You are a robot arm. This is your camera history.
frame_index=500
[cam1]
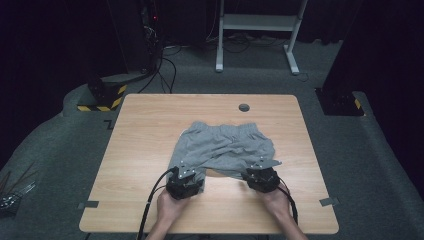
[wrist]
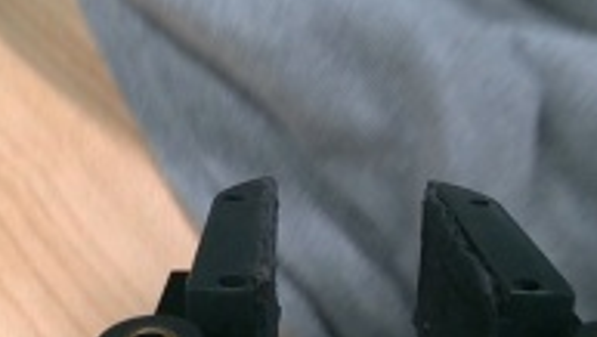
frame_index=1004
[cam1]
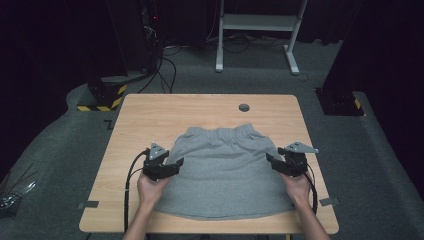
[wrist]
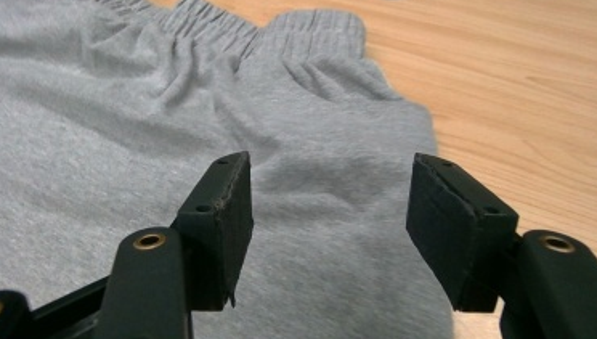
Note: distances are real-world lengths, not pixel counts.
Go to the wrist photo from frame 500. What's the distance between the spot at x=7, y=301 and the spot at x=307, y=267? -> 6.2 cm
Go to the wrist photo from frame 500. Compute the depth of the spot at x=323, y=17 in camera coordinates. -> 13.9 cm
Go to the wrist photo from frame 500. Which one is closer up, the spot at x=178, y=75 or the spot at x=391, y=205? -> The spot at x=391, y=205
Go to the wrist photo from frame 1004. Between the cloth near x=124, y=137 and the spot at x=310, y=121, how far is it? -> 11.3 cm
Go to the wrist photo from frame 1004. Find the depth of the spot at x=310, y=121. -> 19.3 cm
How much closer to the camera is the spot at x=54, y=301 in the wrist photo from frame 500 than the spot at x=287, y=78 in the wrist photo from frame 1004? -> 8.9 cm
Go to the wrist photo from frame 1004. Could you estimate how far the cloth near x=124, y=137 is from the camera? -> 21.1 cm
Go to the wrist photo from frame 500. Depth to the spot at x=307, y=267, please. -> 10.6 cm
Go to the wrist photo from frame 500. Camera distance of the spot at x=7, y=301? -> 12.8 cm
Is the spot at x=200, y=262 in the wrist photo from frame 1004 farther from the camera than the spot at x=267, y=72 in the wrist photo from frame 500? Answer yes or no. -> No
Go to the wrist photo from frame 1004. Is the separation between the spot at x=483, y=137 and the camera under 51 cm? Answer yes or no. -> Yes
